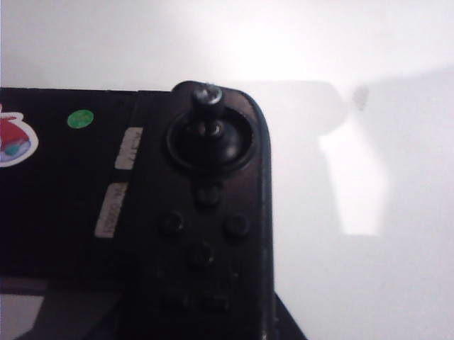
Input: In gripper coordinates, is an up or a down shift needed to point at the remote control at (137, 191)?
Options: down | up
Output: up
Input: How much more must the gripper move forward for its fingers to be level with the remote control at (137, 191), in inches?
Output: 0.6 in.
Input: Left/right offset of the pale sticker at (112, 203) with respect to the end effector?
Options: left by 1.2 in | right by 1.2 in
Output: left by 1.2 in
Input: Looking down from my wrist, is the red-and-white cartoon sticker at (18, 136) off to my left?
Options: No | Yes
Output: Yes
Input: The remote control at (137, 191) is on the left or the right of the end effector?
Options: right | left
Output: left
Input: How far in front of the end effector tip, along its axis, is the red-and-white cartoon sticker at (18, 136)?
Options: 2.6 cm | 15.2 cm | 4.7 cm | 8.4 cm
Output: 4.7 cm
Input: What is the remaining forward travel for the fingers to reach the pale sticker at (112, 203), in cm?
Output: 2.0 cm.
